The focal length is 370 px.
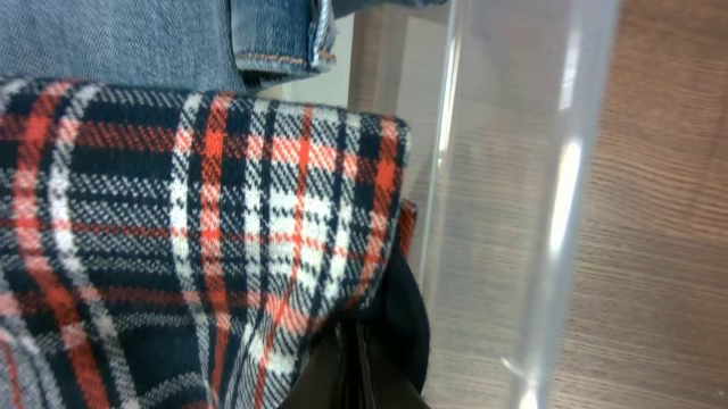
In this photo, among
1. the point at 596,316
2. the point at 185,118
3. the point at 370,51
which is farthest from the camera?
the point at 596,316

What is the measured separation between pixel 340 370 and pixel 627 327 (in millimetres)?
223

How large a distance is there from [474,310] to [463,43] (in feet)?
0.469

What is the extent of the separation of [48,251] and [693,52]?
0.290 meters

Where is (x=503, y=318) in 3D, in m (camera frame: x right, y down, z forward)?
(0.080, 0.065, 0.207)

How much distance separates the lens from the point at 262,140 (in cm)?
8.0

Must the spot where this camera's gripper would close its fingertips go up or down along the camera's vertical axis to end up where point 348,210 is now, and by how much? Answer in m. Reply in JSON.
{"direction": "up", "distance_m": 0.033}

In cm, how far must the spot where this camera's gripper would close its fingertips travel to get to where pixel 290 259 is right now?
2.9

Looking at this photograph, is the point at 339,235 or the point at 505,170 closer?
the point at 339,235

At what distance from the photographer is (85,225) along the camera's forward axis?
0.078 m

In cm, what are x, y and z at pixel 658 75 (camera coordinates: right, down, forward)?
(16.2, -6.9, 19.8)

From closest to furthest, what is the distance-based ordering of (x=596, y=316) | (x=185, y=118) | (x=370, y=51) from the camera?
(x=185, y=118) < (x=370, y=51) < (x=596, y=316)

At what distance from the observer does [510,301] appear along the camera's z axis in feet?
0.677

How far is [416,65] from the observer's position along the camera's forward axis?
18.7 centimetres

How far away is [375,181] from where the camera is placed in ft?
0.270

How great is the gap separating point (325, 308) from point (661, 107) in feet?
0.730

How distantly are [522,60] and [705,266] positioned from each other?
0.164 m

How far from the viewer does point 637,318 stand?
215mm

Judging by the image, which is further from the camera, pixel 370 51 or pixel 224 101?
pixel 370 51

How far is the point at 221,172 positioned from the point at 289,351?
0.144 feet

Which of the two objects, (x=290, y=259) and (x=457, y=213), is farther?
(x=457, y=213)

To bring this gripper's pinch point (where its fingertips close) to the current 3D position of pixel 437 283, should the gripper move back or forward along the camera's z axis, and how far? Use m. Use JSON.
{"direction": "forward", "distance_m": 0.107}

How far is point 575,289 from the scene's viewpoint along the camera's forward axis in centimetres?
20.9

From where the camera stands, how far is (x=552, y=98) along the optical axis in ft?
0.639

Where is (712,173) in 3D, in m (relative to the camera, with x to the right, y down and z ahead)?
(0.200, -0.017, 0.208)

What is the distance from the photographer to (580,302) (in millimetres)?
211

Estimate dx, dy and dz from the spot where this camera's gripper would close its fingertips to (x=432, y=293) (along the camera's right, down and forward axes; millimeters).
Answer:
(40, 15, 107)
